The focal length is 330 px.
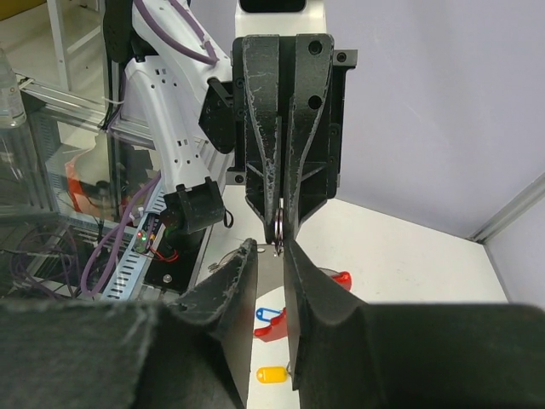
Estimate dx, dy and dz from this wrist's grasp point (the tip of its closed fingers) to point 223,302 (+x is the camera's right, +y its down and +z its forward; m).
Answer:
(-0.010, 0.005, -0.071)

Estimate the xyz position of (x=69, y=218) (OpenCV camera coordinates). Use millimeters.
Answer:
(-652, 38, 1048)

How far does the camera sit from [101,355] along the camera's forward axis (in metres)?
0.03

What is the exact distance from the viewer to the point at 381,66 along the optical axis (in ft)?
2.13

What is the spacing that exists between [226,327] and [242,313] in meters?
0.03

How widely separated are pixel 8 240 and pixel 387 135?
1013 millimetres

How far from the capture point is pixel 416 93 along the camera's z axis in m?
0.68

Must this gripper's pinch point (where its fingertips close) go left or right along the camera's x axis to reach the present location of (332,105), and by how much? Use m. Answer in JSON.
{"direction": "right", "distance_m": 0.040}

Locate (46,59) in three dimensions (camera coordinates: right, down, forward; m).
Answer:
(-1.412, -0.916, 2.036)

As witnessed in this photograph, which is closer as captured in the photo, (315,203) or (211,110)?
(315,203)

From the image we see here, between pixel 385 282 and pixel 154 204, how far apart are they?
1.614 feet

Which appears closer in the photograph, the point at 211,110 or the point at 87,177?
the point at 211,110

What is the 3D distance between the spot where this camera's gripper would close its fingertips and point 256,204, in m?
0.06

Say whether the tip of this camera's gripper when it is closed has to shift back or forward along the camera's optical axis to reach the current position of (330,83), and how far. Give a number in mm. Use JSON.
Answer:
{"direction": "forward", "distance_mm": 49}

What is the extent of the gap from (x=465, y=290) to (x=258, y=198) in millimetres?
727

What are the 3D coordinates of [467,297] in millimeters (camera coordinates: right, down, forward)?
(432, 203, 734)

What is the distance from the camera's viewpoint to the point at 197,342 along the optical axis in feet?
0.15

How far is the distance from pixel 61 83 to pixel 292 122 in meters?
2.22

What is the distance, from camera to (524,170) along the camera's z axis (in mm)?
779

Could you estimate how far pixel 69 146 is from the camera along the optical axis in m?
0.80

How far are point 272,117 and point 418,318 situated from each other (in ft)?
0.52

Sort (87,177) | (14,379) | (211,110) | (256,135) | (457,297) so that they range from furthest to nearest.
(87,177) > (457,297) > (211,110) > (256,135) > (14,379)

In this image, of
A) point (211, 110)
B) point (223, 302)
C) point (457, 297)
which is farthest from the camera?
point (457, 297)

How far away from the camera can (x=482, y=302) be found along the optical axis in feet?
2.42

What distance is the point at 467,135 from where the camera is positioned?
0.73 meters

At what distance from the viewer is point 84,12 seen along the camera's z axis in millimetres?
2452

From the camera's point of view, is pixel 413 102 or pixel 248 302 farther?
pixel 413 102
